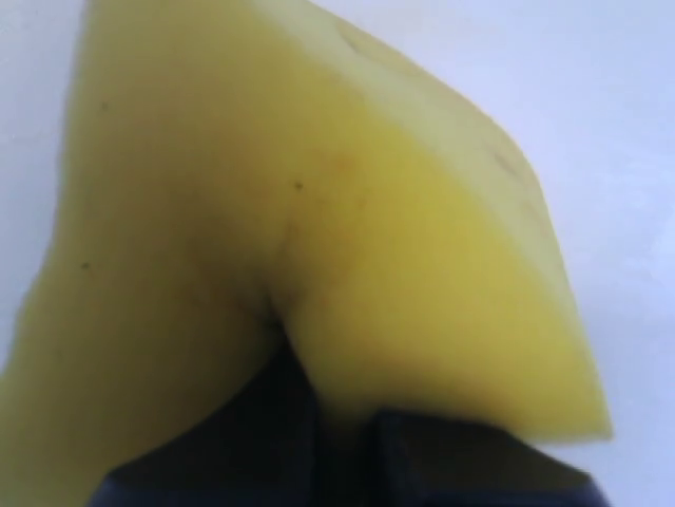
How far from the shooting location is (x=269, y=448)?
0.067m

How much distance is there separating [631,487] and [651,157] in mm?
83

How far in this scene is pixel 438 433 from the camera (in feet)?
0.241

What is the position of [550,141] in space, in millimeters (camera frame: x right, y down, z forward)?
(50, -21, 122)

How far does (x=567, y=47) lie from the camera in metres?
0.118

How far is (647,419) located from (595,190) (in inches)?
2.34

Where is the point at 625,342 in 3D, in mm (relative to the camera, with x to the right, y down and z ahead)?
(71, 27, 129)

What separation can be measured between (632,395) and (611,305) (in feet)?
0.077

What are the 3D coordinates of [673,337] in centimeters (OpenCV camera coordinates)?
(8.0, 2.5, 12.4)

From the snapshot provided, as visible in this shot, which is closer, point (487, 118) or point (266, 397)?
point (266, 397)

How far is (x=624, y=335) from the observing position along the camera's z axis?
129mm

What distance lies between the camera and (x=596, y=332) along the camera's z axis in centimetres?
13.0

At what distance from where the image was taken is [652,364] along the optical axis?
12.8cm

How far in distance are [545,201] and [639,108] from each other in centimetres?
2.8

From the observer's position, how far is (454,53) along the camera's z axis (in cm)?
12.4

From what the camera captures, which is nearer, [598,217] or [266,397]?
[266,397]

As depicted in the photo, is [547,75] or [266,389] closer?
[266,389]

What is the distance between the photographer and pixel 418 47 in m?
0.129

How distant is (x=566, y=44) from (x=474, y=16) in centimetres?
2.2

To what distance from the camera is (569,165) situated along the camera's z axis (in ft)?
0.400
